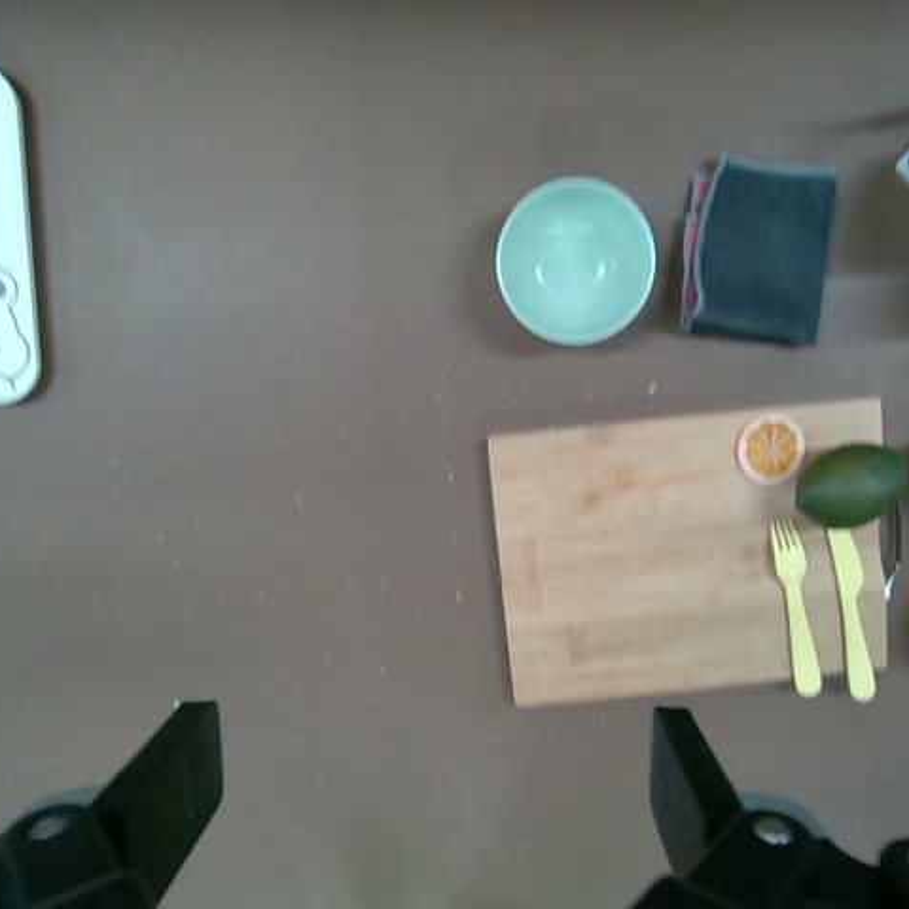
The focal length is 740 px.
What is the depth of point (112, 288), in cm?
60.1
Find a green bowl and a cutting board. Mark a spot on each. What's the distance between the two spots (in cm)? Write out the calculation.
Green bowl: at (576, 245), depth ≈ 58.3 cm
Cutting board: at (631, 525), depth ≈ 61.6 cm
Gap in the image plane ≈ 23.2 cm
Depth gap = 61.6 − 58.3 = 3.3 cm
Straight-line distance = √(gap in the image plane² + depth gap²) = √(23.2² + 3.3²) = 23.4 cm
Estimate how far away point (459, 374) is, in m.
0.612
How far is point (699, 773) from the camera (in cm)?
12.0
